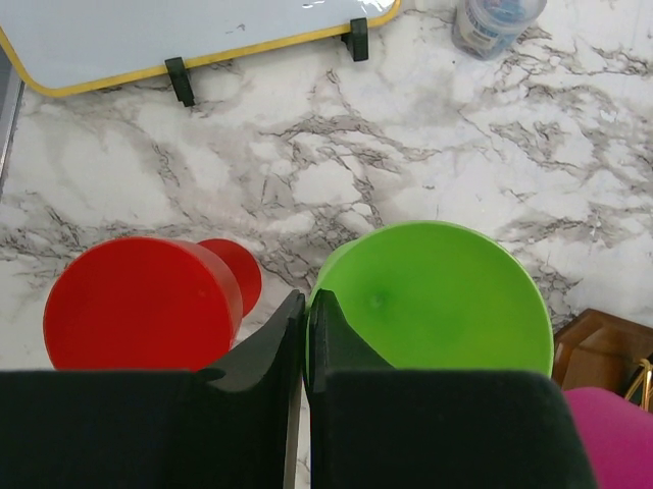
Prompt: Could you estimate how far the point at (429, 101) is from the camera?
Response: 35.4cm

Prompt: which of the point at (541, 343) and the point at (219, 203) does the camera see from farther away
Response: The point at (219, 203)

Prompt: Okay, the point at (98, 256) versus the point at (584, 377): which one's closer to the camera?
Response: The point at (98, 256)

Prompt: What's the distance from my viewpoint to the point at (604, 315)?
Response: 35.4cm

